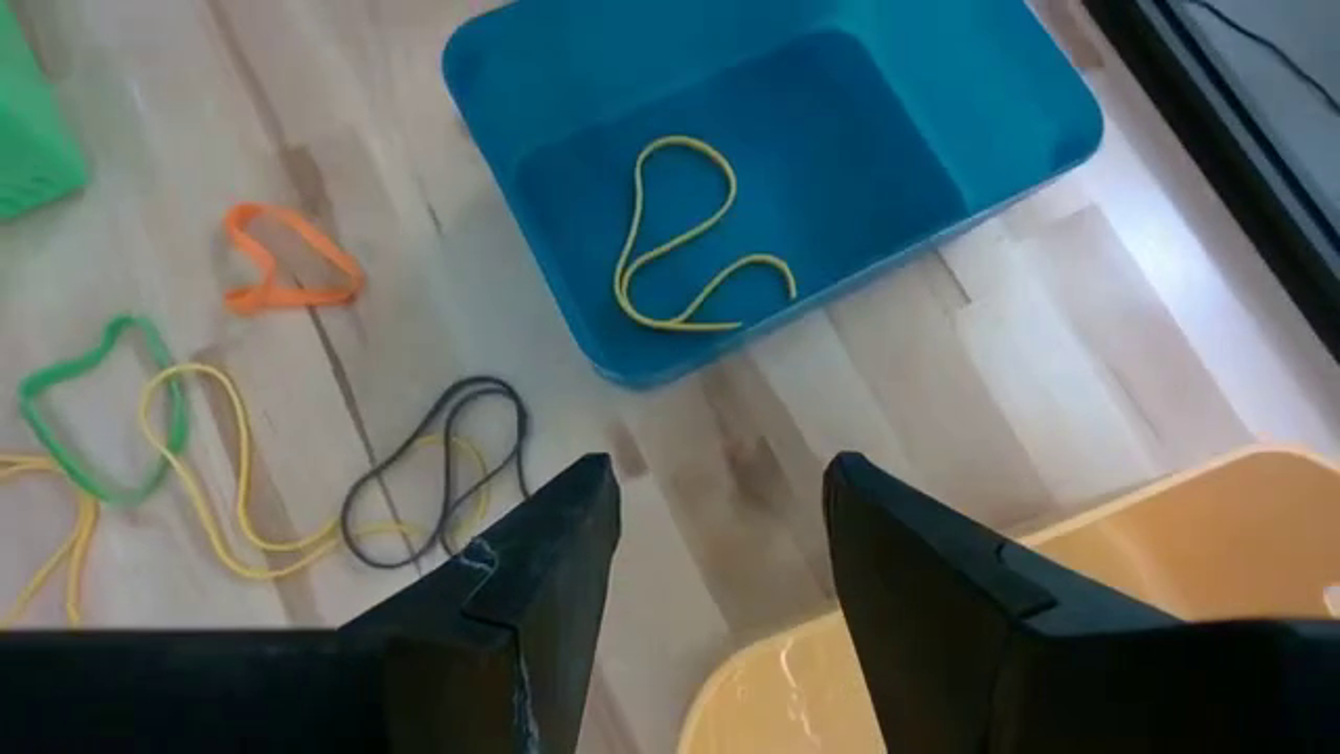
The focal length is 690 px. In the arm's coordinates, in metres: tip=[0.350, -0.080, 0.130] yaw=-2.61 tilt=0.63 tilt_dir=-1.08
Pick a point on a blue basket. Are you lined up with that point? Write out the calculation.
Blue basket: at (895, 112)
Where the gripper would land if lowered straight down: (684, 527)
Gap right in the image ≈ 0.089 m
Gap up in the image ≈ 0.171 m
Image right, in the arm's axes = (cos(yaw), sin(yaw)) = (cos(-2.61), sin(-2.61)) = (-0.862, -0.507)
Image up, in the arm's axes = (-sin(yaw), cos(yaw)) = (0.507, -0.862)
Move = gap right × image right + gap up × image up = 0.089 × (-0.862, -0.507) + 0.171 × (0.507, -0.862) = (0.010, -0.193) m
Goal = tip + move = (0.350, -0.080) + (0.010, -0.193) = (0.360, -0.273) m
Length of the move = √(0.010² + (-0.193)²) = 0.193 m
Lined up (within 0.02 m)? 0.193 ≥ 0.02, so no
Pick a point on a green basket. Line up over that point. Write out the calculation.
Green basket: at (45, 170)
Where the gripper would land if lowered straight down: (684, 527)
Gap right in the image ≈ -0.226 m
Gap up in the image ≈ 0.119 m
Image right, in the arm's axes = (cos(yaw), sin(yaw)) = (cos(-2.61), sin(-2.61)) = (-0.862, -0.507)
Image up, in the arm's axes = (-sin(yaw), cos(yaw)) = (0.507, -0.862)
Move = gap right × image right + gap up × image up = -0.226 × (-0.862, -0.507) + 0.119 × (0.507, -0.862) = (0.255, 0.012) m
Goal = tip + move = (0.350, -0.080) + (0.255, 0.012) = (0.605, -0.068) m
Length of the move = √(0.255² + 0.012²) = 0.255 m
Lined up to begin with (within 0.02 m)? 0.255 ≥ 0.02, so no
